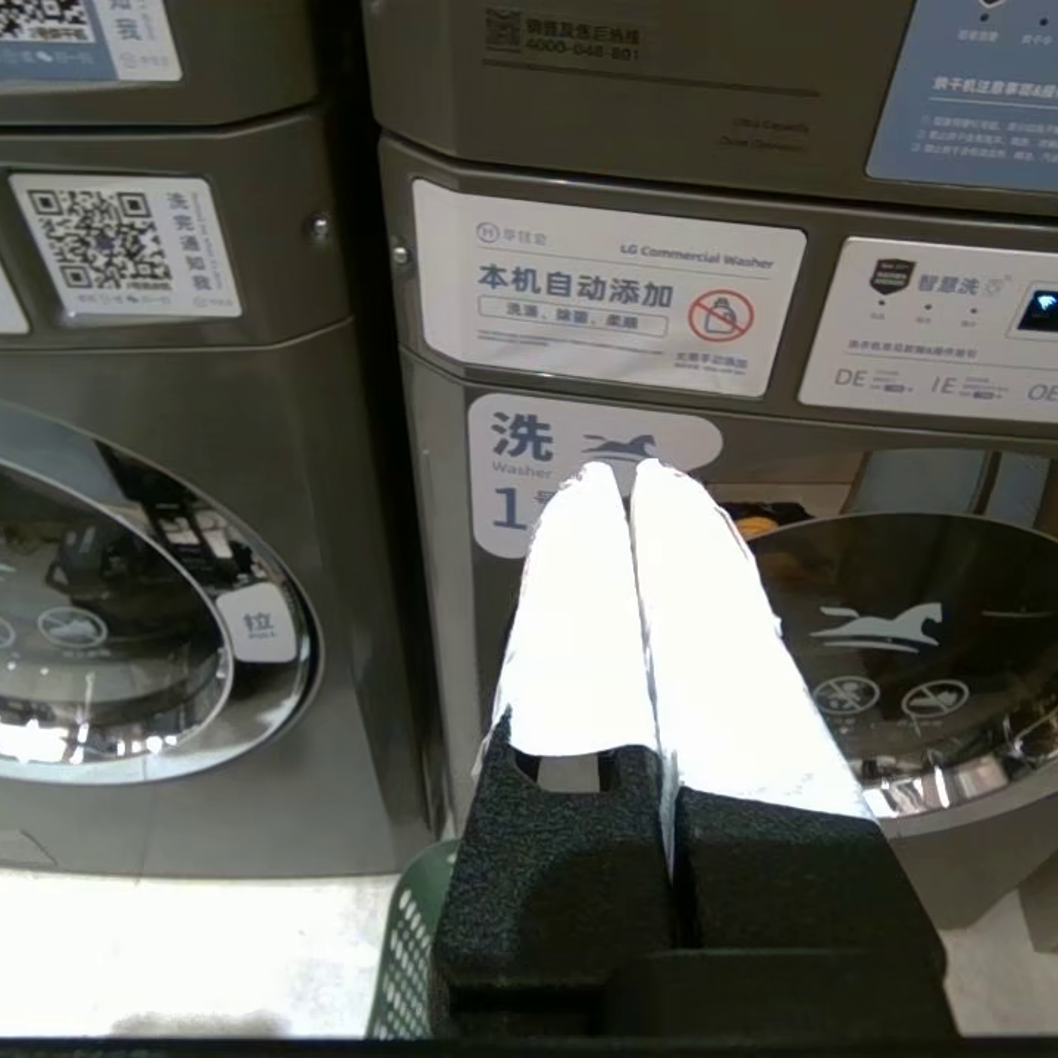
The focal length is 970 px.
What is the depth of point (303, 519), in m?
0.691
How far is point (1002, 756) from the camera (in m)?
0.860
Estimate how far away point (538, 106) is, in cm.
41.9
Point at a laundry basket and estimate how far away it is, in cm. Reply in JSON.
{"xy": [403, 960], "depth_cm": 93.6}
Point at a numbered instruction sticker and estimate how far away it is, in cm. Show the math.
Location: (612, 296)
Endpoints: (418, 269), (786, 316)
Apparent span = sqrt((786 - 418)^2 + (316 - 269)^2) = 371 px
Actual span ≈ 19.0 cm
Depth = focal length * actual span / apparent span = 970 * 19.0 / 371 = 49.7 cm
